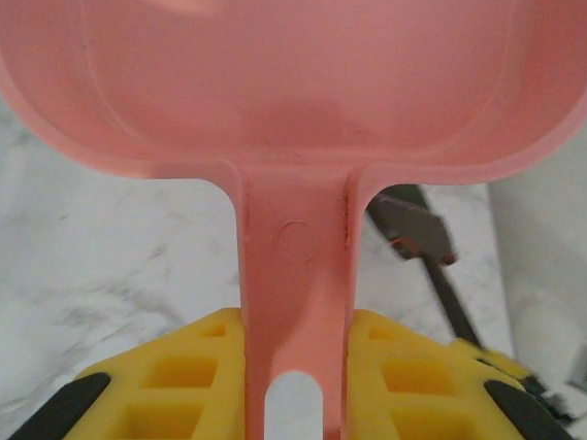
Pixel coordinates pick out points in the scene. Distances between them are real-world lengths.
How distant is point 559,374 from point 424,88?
786 mm

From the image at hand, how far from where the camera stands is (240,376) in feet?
0.233

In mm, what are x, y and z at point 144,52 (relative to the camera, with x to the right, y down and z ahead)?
(-43, -48, 114)

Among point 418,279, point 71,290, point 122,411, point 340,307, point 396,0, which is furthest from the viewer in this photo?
point 418,279

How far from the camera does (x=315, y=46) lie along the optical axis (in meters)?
0.113

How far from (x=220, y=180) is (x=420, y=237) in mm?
361

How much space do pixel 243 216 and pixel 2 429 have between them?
0.977 feet

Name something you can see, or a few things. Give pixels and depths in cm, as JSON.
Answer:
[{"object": "pink dustpan", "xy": [295, 66], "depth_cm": 11.4}]

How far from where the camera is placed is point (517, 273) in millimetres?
792

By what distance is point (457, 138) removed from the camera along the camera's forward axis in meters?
0.113

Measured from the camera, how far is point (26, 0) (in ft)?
0.307

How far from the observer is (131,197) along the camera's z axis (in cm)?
36.3

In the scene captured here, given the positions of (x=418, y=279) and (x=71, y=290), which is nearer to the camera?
(x=71, y=290)

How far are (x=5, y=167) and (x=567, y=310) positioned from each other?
83.6 cm

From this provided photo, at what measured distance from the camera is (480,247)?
728 mm

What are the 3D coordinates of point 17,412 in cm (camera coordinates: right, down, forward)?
(-19.0, 13.2, 27.8)

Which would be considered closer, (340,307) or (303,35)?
(340,307)

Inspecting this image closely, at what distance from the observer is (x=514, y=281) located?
0.793 metres
